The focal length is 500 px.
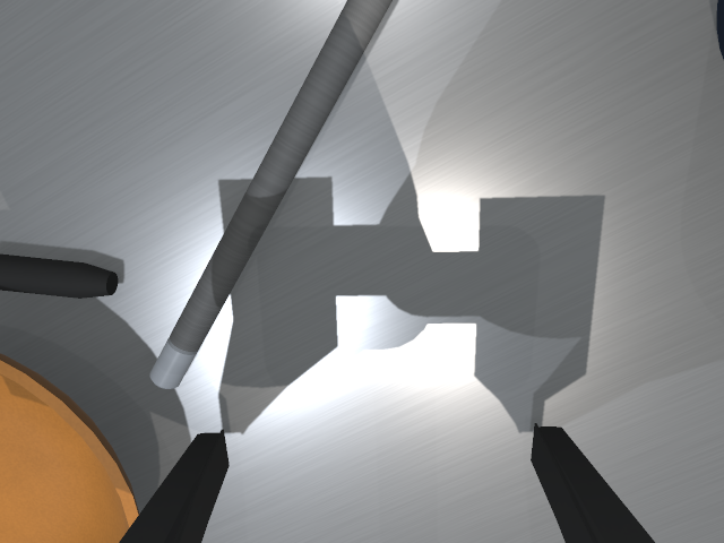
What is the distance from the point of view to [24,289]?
0.372 ft

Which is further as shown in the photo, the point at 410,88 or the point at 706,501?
the point at 706,501

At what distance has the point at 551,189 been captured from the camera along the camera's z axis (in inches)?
4.40

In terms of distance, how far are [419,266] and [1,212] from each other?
9.9 cm

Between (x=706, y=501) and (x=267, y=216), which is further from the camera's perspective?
(x=706, y=501)

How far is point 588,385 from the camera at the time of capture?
126mm

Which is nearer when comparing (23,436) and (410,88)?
(410,88)

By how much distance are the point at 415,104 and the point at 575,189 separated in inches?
1.59

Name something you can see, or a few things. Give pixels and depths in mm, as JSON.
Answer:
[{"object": "pen", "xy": [269, 184], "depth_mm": 105}, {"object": "plug", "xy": [55, 277], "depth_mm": 112}]

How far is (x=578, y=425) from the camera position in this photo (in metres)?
0.129

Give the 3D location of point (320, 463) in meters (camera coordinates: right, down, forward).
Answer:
(-0.011, 0.052, 0.135)

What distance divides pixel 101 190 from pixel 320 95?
0.184 ft

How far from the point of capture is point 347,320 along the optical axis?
0.122 m

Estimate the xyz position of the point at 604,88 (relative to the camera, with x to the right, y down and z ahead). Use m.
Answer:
(0.051, -0.039, 0.105)

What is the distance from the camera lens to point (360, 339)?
0.406ft

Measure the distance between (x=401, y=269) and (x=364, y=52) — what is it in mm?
48

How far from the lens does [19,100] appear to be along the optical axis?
0.109 metres

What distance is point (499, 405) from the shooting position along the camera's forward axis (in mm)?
128
